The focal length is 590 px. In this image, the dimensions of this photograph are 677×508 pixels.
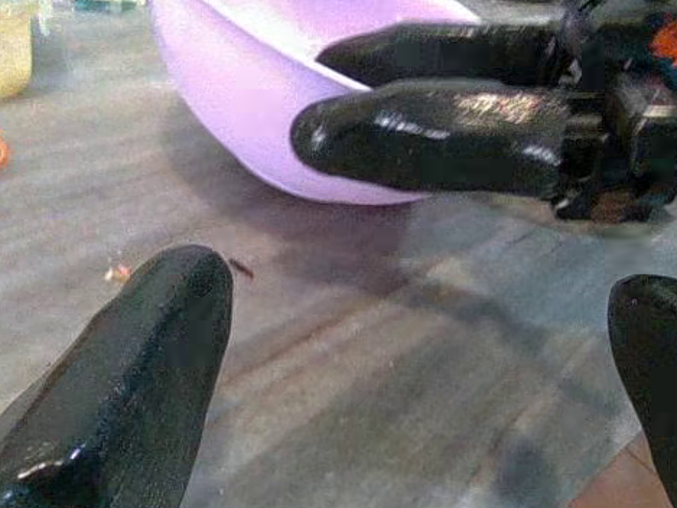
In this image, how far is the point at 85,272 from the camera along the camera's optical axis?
0.164 meters

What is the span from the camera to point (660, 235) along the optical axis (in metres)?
0.247

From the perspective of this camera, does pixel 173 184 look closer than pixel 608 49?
No

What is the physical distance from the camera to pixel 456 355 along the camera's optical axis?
0.167 metres

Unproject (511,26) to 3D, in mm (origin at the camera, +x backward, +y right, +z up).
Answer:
(-188, 57, 75)

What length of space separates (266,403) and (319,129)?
0.066 m

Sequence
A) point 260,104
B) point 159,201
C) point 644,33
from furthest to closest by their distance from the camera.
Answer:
1. point 159,201
2. point 260,104
3. point 644,33

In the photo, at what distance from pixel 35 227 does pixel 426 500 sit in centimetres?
13.2

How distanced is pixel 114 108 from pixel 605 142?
19.1cm

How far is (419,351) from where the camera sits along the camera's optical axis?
0.165 metres

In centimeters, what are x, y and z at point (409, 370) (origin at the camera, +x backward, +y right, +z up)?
(-15.9, 1.9, -3.2)

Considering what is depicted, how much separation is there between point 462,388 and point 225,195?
0.343 feet

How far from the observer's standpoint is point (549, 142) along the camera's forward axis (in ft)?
0.411

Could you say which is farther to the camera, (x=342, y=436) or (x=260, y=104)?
(x=260, y=104)

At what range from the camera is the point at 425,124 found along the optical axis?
0.128m

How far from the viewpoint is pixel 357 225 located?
20.8 centimetres

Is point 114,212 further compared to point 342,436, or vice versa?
point 114,212

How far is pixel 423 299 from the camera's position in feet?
0.602

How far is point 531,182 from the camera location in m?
0.131

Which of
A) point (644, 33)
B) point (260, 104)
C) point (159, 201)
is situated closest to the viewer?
point (644, 33)

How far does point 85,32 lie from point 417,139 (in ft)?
0.765

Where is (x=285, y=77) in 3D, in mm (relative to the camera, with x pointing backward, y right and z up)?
(-153, -14, 46)

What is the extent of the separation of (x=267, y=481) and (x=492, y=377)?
71 mm
